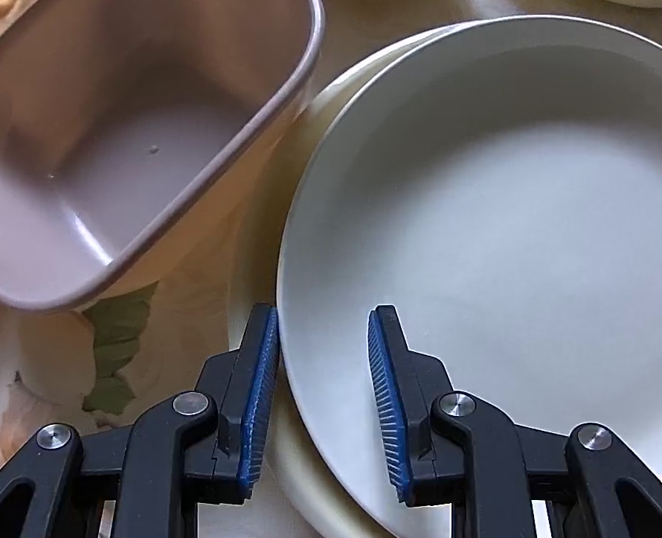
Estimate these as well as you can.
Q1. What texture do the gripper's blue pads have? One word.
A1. Ridged

Q2. Give me the range from the camera to the spot at [65, 22]. Answer in millimeters.
A2. 167

Q3. what is distance of the spot at [467, 36] to the camera
Answer in millimeters.
A3. 119

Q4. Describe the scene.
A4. A black gripper with blue pads has its two fingers on either side of the rim of a large white round dish, which sits on a cream-colored one. A pinkish tub with rounded corners is at the upper left. The surface beneath has a printed pattern that includes a green leaf.

Q5. At what distance from the camera does the cream plate located at [325, 499] appear? Answer in millimeters.
A5. 97

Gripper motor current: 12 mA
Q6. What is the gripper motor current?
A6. 12 mA

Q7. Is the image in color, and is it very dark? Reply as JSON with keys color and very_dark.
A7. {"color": true, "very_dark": false}

